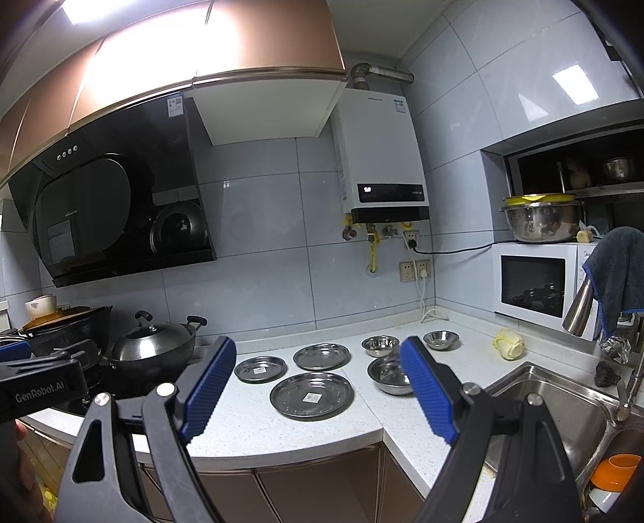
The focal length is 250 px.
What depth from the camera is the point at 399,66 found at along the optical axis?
89.9 centimetres

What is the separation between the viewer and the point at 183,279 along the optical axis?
83.3 cm

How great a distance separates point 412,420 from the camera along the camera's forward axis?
0.420 metres

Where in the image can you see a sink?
[556, 406]

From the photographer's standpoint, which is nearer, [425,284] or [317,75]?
[317,75]

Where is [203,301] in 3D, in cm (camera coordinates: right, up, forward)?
(-43.4, -11.5, 85.4)

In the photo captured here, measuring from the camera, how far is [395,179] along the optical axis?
82.5cm

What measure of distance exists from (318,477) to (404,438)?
21.4 cm

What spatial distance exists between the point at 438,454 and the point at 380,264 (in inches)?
30.46

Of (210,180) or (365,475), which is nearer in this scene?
(365,475)

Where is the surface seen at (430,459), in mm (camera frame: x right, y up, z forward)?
(194, -326, 300)

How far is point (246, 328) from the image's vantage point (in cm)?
89.7

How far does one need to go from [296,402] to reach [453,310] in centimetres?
76.4

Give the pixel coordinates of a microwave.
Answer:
[535,284]

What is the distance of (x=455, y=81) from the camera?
617 millimetres

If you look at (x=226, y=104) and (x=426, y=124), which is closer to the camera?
(x=226, y=104)

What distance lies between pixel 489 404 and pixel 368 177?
2.743ft

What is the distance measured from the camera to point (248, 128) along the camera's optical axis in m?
0.735

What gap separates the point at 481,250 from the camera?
74.5 cm
